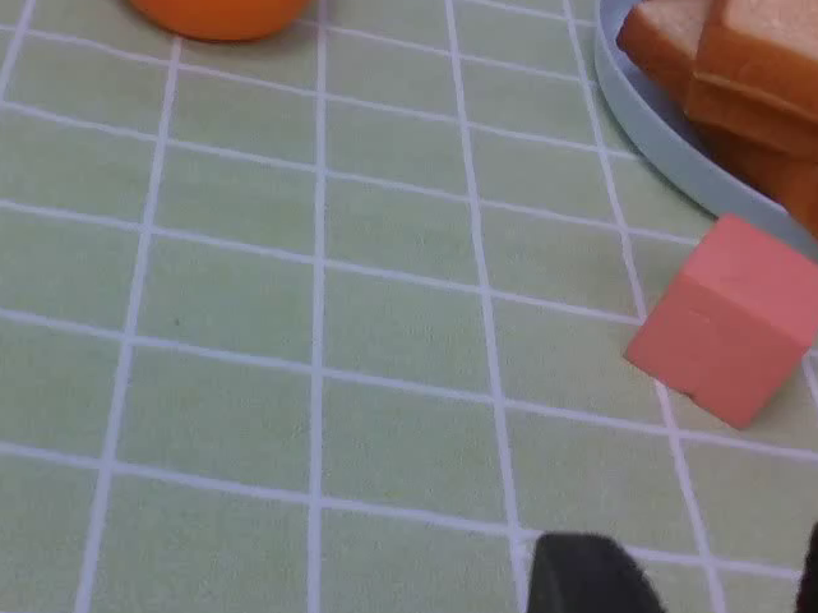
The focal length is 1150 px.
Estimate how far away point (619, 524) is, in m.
0.28
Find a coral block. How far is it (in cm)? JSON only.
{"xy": [734, 318], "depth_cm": 28.9}
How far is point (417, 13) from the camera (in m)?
0.43
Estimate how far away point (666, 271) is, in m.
0.35
